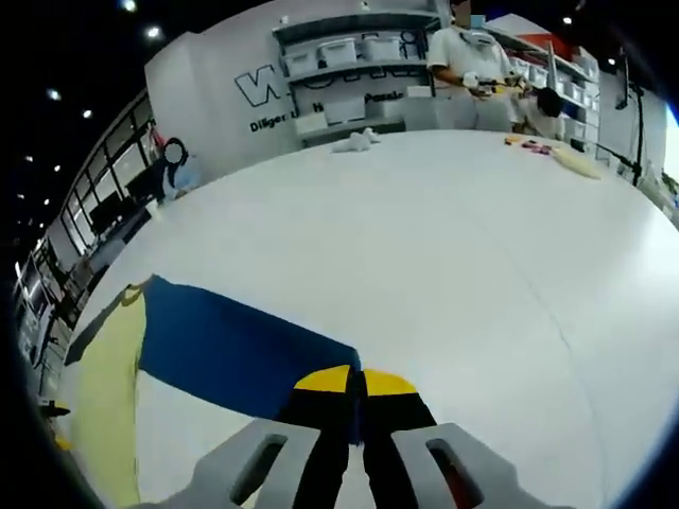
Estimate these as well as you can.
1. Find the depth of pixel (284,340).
17.7cm
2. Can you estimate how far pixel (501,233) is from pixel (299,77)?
194.2cm
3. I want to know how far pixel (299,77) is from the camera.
132.7cm
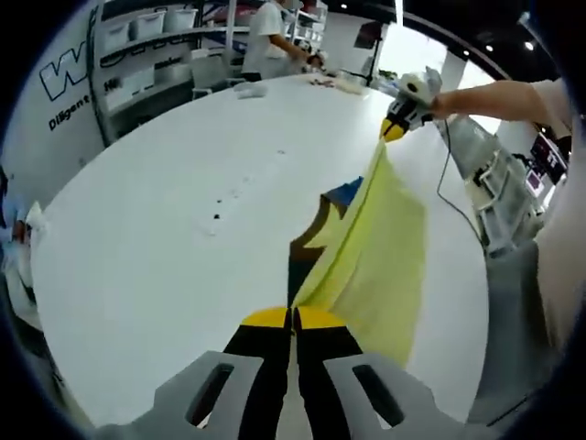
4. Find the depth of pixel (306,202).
34.0cm
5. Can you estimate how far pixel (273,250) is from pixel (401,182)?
36.4cm
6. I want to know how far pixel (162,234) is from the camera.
25.3cm
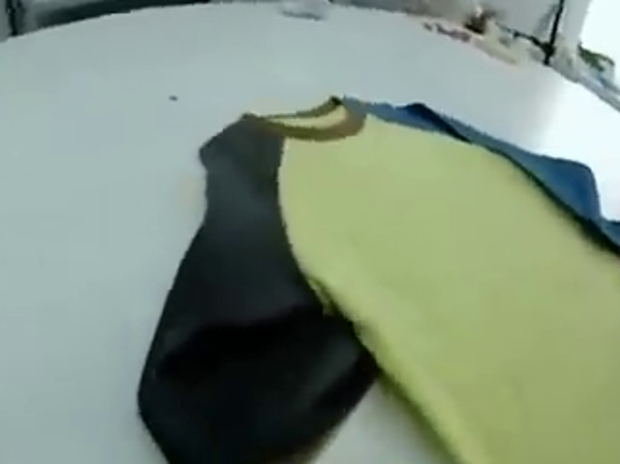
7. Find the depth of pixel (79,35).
61.3cm
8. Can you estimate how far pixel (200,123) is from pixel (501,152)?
31.5cm
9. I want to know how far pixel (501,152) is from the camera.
41.1cm
